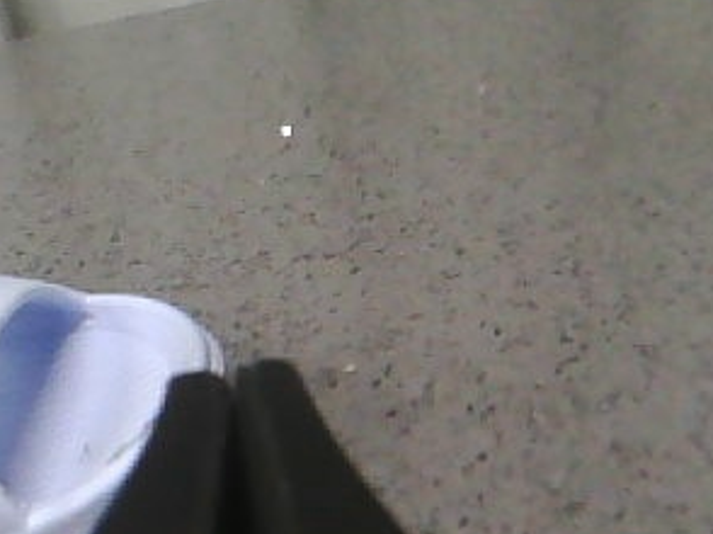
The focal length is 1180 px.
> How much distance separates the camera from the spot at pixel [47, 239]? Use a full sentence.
From the lens, the spot at pixel [47, 239] is about 15.6 in away.
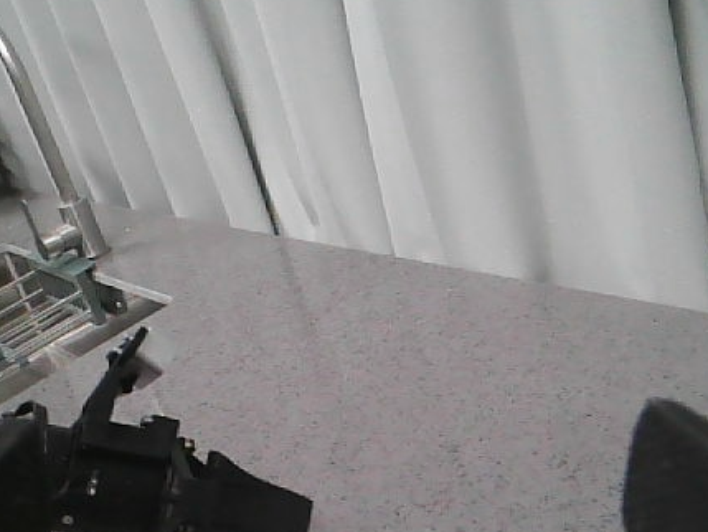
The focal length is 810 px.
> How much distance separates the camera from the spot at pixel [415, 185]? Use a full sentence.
From the lens, the spot at pixel [415, 185] is about 33.2 in away.
